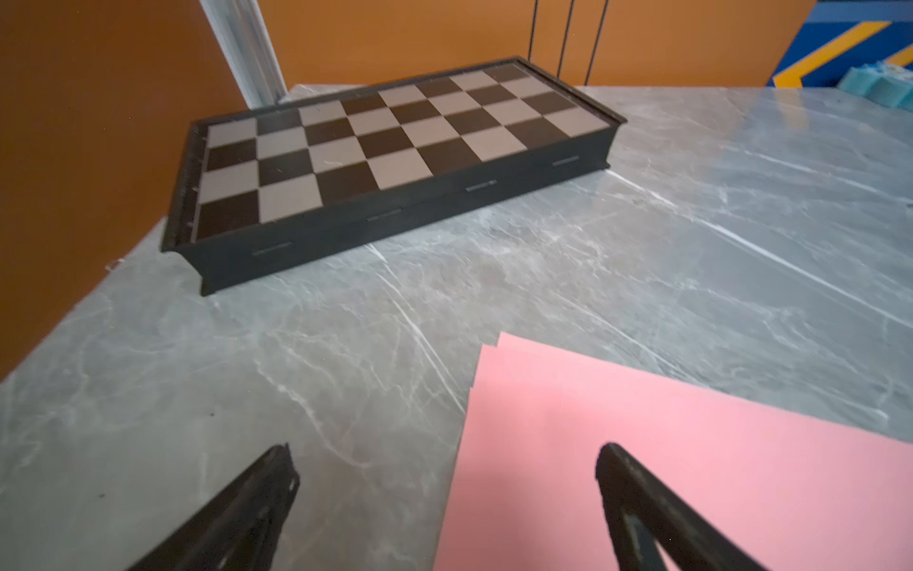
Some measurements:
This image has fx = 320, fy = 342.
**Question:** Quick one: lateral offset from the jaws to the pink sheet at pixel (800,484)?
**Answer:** 141 mm right.

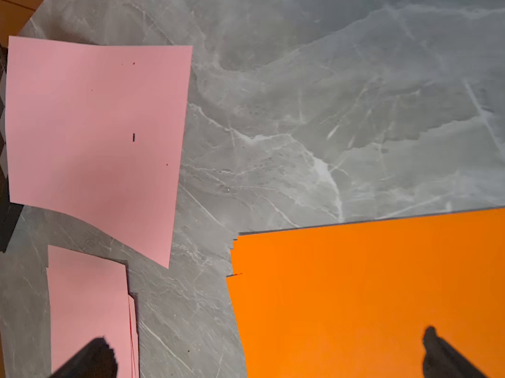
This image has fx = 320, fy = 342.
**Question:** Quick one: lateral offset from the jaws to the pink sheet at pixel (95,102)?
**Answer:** 218 mm left.

